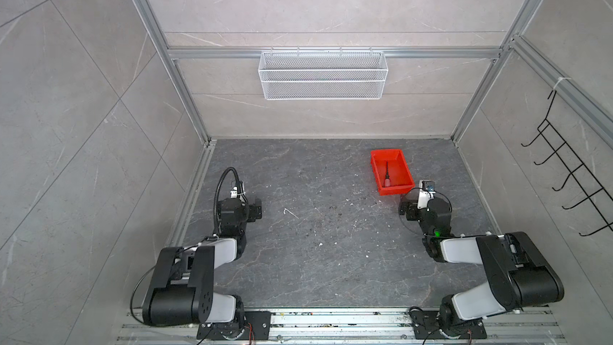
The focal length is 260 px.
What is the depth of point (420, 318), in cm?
75.7
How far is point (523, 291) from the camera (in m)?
0.44
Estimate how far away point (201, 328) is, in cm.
74.3
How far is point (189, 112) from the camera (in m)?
1.11
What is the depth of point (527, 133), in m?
0.87
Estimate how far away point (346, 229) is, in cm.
94.6
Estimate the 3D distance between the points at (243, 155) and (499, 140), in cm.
103.8
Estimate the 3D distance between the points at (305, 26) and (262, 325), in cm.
93.1
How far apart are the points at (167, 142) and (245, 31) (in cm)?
49.1
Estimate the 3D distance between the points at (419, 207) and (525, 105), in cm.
49.4
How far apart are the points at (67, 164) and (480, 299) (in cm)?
95.2
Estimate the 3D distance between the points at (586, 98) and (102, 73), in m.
1.24
